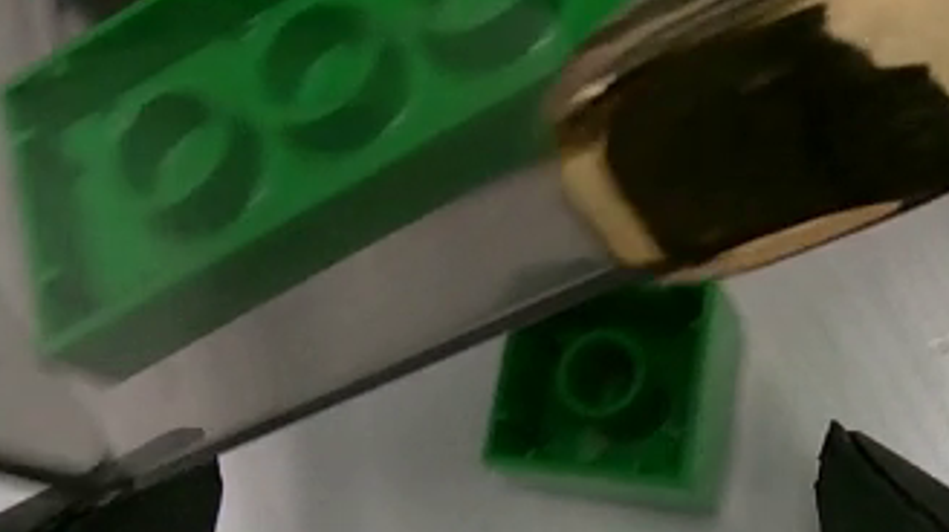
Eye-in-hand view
I need to center on the green lego at <614, 388>. Shift left or right?
Right
Is the gripper going to be short of the green lego at <614, 388> even after moving 0.43 inches in the direction it points?
Yes
